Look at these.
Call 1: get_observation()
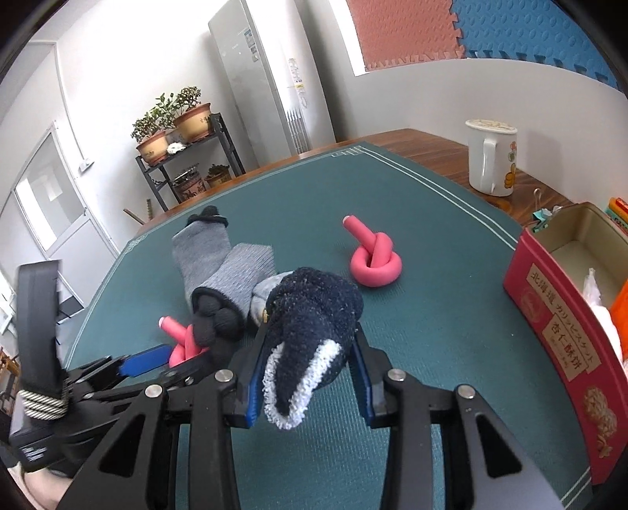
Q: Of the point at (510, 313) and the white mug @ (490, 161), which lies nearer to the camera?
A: The point at (510, 313)
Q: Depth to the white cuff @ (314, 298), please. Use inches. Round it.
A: 4 in
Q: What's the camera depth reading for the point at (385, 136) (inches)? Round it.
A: 24 in
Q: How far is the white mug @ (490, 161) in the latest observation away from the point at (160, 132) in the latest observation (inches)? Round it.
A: 63 in
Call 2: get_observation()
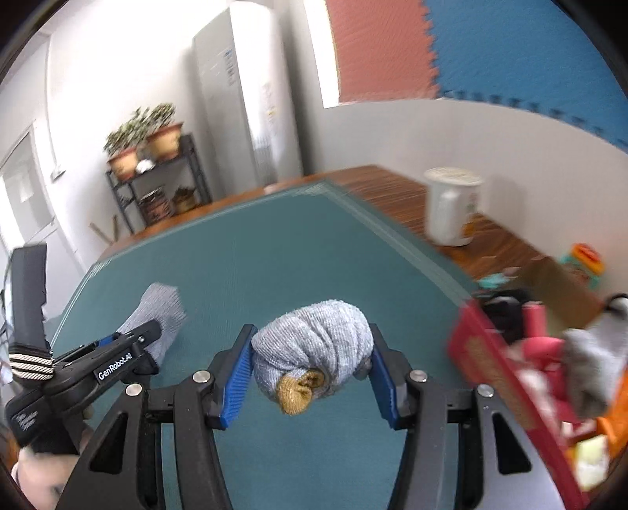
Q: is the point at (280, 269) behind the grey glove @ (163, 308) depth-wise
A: Yes
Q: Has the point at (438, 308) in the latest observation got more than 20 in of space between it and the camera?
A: No
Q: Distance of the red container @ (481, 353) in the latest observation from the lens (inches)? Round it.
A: 5 in
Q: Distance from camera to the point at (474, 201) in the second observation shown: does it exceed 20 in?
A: No
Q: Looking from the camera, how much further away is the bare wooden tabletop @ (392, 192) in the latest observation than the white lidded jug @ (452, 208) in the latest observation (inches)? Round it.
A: 9 in
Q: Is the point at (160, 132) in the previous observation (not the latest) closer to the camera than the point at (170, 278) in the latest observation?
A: No
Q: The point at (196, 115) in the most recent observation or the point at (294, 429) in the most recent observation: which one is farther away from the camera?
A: The point at (196, 115) in the most recent observation
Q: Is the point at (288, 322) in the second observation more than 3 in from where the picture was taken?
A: Yes
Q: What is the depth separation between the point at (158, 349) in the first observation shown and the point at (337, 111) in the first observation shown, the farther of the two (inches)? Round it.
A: 44 in
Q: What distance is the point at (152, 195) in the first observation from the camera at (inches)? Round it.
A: 62 in
